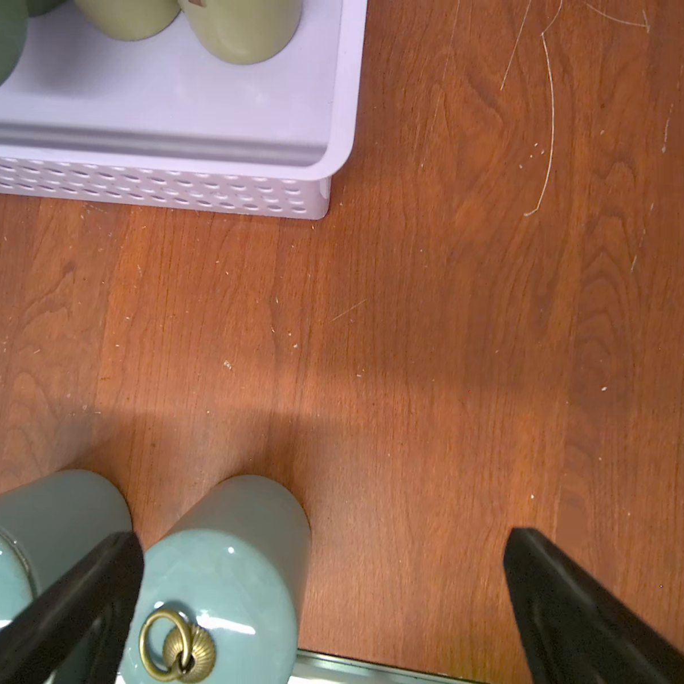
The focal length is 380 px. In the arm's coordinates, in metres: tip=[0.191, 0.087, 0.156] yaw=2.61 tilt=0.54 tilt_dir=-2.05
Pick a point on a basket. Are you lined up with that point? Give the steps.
Basket: at (151, 124)
Spot straight below the gripper: (336, 443)
Offset right in the image ≈ -0.123 m
Offset up in the image ≈ 0.194 m
Image right, in the arm's axes = (cos(yaw), sin(yaw)) = (cos(2.61), sin(2.61)) = (-0.862, 0.507)
Image up, in the arm's axes = (-sin(yaw), cos(yaw)) = (-0.507, -0.862)
Move = offset right * image right + offset up * image up = -0.123 * (-0.862, 0.507) + 0.194 * (-0.507, -0.862) = (0.008, -0.230) m
New position = tip + move = (0.191, 0.087) + (0.008, -0.230) = (0.199, -0.143) m
Distance to move = sqrt(0.008^2 + (-0.230)^2) = 0.230 m
Lined up (within 0.02 m)? 0.230 >= 0.02, so no
